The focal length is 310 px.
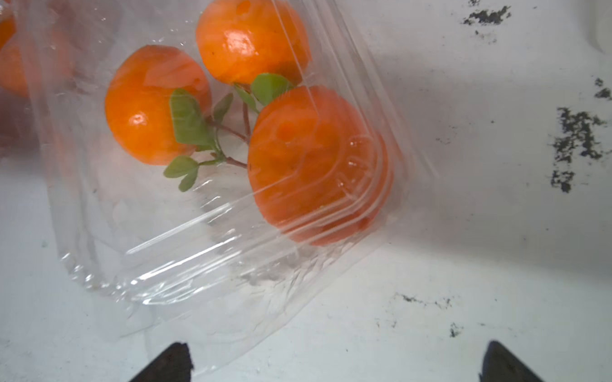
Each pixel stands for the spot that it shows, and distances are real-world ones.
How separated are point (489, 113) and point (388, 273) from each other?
111 mm

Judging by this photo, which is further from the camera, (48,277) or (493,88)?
(48,277)

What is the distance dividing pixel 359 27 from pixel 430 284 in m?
0.166

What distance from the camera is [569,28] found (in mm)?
171

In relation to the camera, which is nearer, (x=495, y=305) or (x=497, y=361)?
(x=497, y=361)

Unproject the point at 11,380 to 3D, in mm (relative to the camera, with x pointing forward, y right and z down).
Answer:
(238, -204, 124)

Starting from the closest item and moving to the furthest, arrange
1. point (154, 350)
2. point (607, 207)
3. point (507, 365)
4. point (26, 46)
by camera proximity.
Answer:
point (507, 365) → point (607, 207) → point (154, 350) → point (26, 46)

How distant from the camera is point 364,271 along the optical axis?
0.184m

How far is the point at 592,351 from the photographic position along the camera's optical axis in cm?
14.6

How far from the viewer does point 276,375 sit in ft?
0.618

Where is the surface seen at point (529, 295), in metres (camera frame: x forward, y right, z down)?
(0.158, 0.124, 0.054)

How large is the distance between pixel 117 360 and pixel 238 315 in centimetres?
9.0

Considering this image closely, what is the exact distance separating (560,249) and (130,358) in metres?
0.272

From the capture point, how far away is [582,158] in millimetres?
159

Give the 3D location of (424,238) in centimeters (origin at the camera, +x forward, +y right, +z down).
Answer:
(17.7, 7.2, 2.6)

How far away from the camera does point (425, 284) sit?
0.567 ft

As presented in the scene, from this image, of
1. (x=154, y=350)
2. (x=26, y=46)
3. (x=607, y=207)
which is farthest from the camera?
(x=26, y=46)

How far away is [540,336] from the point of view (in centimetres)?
15.3

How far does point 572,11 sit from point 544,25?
1.8cm

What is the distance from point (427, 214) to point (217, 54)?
14.7 cm

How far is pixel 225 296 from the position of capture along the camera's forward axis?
205 millimetres

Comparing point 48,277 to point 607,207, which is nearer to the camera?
point 607,207

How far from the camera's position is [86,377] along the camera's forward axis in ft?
0.729
